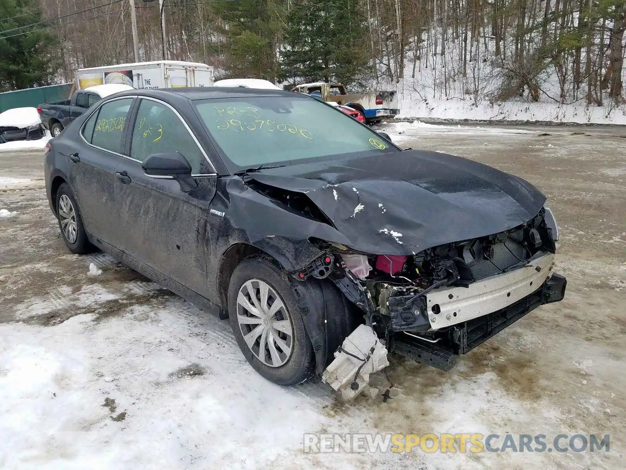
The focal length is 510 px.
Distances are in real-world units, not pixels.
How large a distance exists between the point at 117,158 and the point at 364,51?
33.5m

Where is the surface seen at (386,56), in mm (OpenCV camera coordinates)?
(5489, -13334, 38031)

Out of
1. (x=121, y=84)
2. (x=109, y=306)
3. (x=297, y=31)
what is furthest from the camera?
(x=297, y=31)

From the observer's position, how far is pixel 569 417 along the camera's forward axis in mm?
2664

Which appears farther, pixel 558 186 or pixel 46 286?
pixel 558 186

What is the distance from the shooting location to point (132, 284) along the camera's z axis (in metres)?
4.50

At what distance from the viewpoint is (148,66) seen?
20391mm

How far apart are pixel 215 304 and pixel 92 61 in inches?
2035

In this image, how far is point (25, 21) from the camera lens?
33.0 meters

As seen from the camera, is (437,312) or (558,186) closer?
(437,312)

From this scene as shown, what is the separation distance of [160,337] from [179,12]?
51.6m

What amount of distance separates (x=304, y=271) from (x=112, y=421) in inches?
50.4

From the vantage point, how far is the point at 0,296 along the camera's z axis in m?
4.33

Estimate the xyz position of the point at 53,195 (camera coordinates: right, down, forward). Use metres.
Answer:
(-2.72, -0.42, 5.32)

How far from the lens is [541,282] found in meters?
3.12

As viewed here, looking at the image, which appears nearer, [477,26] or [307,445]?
[307,445]

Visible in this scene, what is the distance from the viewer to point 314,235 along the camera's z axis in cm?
258

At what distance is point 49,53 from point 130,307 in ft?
124

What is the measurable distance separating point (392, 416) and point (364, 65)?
35058 mm

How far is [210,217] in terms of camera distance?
3.14 metres

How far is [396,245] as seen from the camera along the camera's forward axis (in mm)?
2463

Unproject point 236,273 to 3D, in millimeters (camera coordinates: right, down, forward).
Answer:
(-450, 227, 2990)

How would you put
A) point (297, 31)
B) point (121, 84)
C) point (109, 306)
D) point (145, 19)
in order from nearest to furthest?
point (109, 306) < point (121, 84) < point (297, 31) < point (145, 19)
